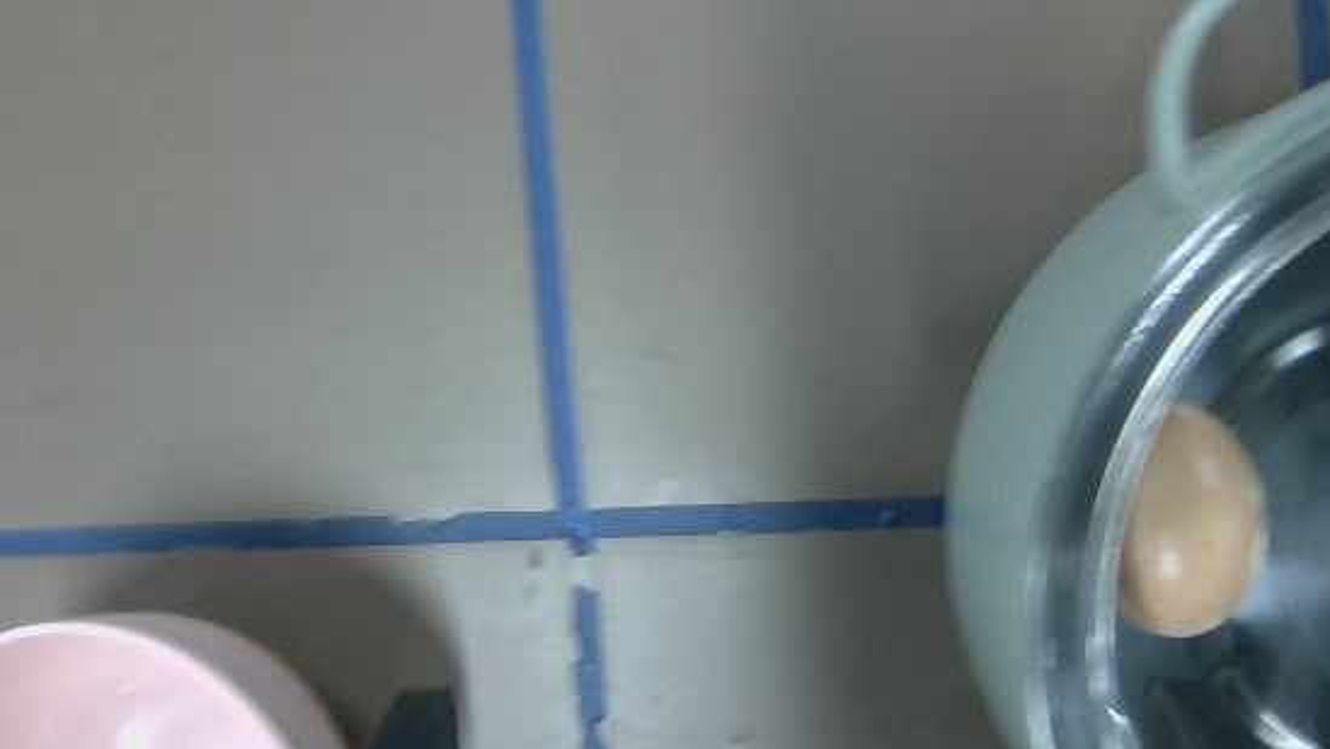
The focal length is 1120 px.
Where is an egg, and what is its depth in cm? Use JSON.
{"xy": [1195, 539], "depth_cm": 29.7}
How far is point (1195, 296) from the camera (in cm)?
24.7
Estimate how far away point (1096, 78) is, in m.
0.397
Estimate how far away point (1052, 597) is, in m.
0.251
